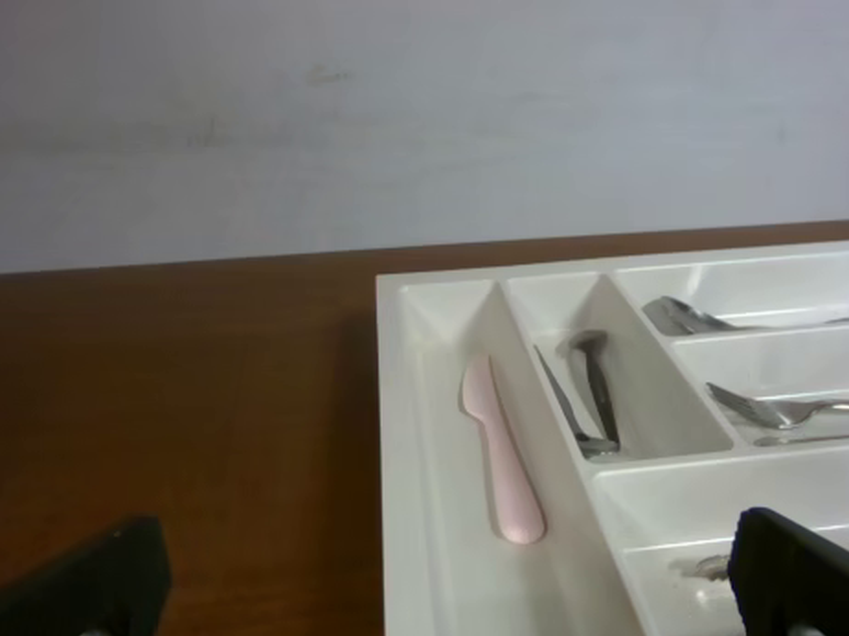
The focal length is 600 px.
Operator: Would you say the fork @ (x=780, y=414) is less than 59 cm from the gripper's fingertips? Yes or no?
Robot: yes
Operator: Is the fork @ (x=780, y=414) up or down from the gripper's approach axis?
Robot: down
